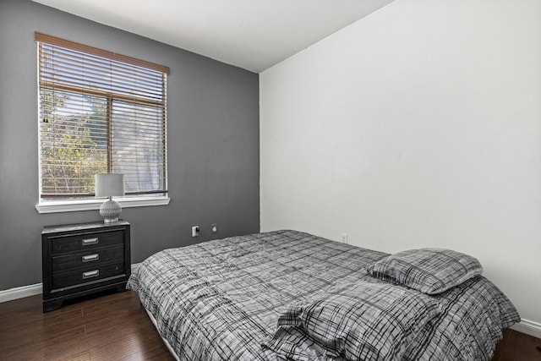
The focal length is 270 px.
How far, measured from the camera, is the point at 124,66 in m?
2.99

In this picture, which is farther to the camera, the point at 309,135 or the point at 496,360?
the point at 309,135

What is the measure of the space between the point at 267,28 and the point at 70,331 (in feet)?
10.6

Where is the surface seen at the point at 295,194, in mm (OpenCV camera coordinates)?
(335, 181, 3604)

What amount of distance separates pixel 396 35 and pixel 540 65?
1.10 meters

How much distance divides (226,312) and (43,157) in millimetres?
2437

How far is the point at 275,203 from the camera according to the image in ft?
12.9

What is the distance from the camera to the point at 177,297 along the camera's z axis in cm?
153

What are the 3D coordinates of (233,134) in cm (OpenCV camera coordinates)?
(-53, -66, 387)

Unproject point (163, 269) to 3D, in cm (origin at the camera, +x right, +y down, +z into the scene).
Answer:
(-75, 62, 189)

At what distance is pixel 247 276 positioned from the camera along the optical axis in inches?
70.2

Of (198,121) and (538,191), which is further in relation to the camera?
(198,121)

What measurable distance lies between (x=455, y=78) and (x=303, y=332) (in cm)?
219

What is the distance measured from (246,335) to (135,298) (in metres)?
1.80

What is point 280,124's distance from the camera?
3791mm

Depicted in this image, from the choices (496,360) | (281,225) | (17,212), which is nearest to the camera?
(496,360)

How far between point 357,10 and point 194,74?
2038mm

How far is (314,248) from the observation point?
8.20 feet

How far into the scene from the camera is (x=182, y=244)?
134 inches

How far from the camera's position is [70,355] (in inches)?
65.7

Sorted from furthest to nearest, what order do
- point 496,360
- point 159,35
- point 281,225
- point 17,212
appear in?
point 281,225
point 159,35
point 17,212
point 496,360

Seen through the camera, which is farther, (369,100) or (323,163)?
(323,163)

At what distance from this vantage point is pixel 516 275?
188 centimetres
